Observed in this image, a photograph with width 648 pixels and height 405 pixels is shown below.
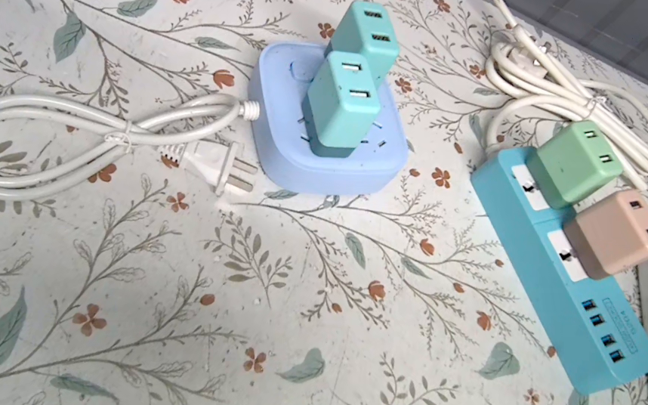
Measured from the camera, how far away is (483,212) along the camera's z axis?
0.384 metres

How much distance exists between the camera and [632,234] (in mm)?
321

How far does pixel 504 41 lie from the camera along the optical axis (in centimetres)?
50.5

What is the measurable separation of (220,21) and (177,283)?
0.190 m

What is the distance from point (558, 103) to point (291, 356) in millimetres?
325

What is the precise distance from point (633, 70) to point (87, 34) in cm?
60.5

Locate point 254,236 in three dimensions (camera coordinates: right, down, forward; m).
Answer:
(-0.041, 0.018, 0.298)

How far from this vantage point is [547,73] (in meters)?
0.462

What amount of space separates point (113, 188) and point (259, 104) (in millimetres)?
99

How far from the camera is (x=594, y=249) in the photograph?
13.48 inches

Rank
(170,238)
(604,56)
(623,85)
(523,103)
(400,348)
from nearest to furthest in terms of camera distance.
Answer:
(170,238) < (400,348) < (523,103) < (623,85) < (604,56)

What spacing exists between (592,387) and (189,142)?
0.287m

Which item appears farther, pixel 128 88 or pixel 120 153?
pixel 128 88

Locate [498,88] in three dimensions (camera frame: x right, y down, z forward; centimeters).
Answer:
(15.4, -9.6, 46.0)

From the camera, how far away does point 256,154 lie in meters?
0.323

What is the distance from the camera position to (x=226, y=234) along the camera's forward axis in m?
0.292

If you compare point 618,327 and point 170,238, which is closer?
point 170,238

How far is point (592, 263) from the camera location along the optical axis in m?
0.345

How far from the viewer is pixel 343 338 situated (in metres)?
0.291

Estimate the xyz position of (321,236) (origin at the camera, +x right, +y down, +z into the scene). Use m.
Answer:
(-0.003, 0.019, 0.317)

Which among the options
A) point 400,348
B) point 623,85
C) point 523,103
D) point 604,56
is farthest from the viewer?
point 604,56

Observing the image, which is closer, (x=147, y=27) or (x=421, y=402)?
(x=421, y=402)

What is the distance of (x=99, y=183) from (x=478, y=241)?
0.832 ft
